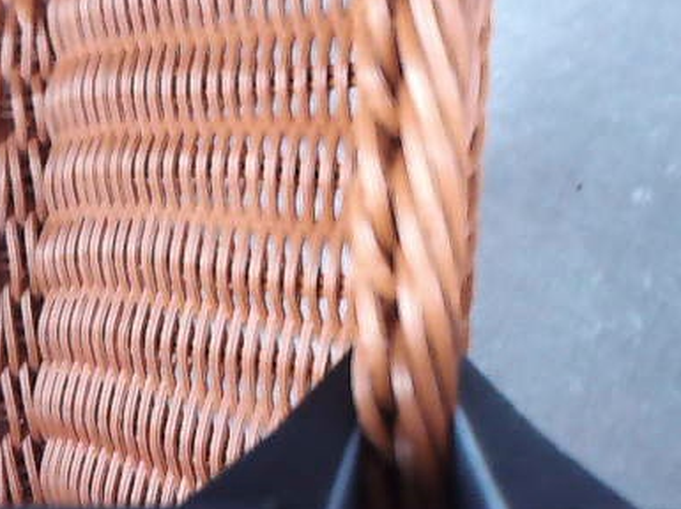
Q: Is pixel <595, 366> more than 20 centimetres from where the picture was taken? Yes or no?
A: yes
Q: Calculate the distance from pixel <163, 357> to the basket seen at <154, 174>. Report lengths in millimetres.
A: about 46 millimetres
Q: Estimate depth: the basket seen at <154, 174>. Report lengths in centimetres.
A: about 20.7 centimetres
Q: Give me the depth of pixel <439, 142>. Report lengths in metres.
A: about 0.091 metres
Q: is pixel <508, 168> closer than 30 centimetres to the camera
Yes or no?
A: no
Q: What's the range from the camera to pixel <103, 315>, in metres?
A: about 0.218 metres
